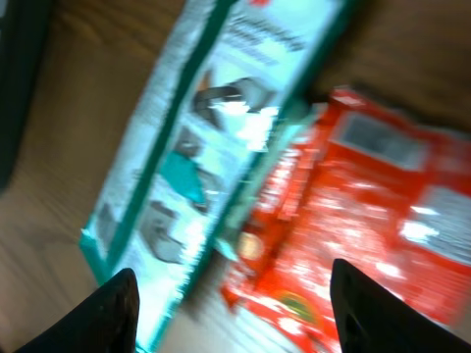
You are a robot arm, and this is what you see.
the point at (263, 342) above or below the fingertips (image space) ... below
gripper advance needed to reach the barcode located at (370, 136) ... 88 mm
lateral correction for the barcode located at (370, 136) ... 74 mm right
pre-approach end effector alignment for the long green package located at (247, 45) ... 11 mm right and 64 mm up
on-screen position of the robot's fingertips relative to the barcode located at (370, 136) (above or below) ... below
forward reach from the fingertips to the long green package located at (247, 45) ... 114 mm
